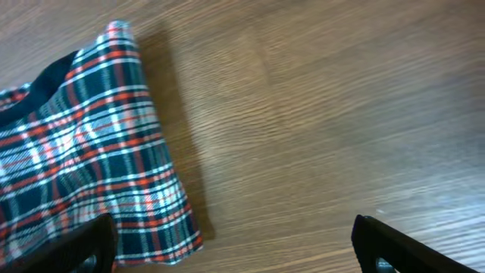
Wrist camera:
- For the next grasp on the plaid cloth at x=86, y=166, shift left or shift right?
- left
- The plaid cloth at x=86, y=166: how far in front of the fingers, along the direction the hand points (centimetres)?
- approximately 12.2 cm
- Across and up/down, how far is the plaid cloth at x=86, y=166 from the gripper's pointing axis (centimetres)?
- 14.4 cm to the left; 4.9 cm down
